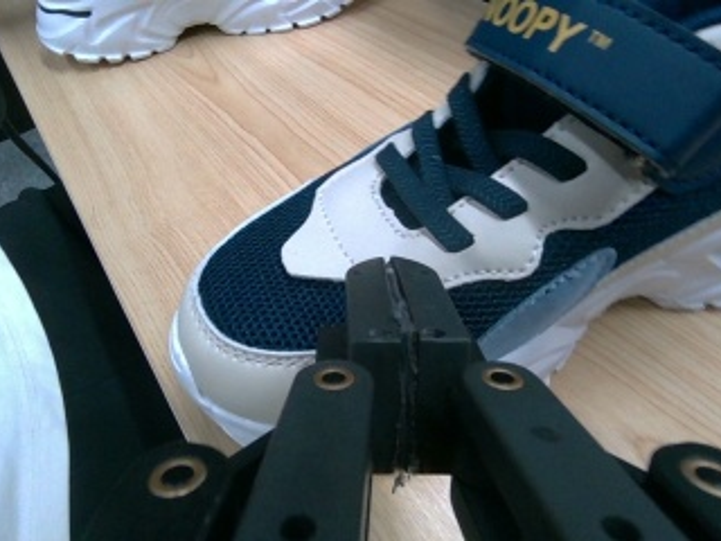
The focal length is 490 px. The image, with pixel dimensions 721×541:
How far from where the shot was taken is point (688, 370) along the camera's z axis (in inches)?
5.94

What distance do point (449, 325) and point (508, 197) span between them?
5.7cm

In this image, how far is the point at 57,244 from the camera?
1.013ft

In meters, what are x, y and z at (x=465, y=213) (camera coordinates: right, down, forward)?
(0.028, -0.015, 0.131)

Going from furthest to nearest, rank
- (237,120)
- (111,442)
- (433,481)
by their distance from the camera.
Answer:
(237,120) > (111,442) > (433,481)

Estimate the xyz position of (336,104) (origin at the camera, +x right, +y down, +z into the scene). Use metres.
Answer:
(-0.013, -0.088, 0.258)

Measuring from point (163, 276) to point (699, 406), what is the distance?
18.6 cm

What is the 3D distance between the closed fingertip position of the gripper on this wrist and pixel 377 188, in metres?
0.046

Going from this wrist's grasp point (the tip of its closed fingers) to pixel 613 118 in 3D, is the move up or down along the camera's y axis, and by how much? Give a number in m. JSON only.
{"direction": "up", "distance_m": 0.039}

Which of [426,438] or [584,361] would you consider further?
[584,361]

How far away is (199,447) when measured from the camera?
0.060 meters

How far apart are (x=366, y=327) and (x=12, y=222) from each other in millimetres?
342

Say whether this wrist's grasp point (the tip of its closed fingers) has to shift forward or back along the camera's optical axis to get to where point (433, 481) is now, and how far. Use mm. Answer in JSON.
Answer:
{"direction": "forward", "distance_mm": 26}

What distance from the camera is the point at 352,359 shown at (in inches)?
3.17

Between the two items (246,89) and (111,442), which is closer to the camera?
(111,442)

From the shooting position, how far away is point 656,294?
0.157 meters

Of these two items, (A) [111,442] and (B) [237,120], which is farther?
(B) [237,120]

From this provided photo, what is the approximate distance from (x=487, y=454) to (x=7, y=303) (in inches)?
12.16

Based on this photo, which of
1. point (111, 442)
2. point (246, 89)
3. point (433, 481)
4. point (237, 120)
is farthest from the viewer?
point (246, 89)

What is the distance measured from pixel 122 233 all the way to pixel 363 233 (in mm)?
125

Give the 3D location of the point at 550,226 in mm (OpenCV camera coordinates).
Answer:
(47, -11, 123)

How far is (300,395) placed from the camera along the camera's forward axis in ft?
0.224

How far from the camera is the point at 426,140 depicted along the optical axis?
0.483ft

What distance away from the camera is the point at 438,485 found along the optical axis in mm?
137

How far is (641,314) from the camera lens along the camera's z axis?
0.539ft

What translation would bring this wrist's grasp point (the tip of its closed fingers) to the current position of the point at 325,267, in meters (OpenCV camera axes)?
(-0.014, -0.009, 0.014)

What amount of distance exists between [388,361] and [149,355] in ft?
0.386
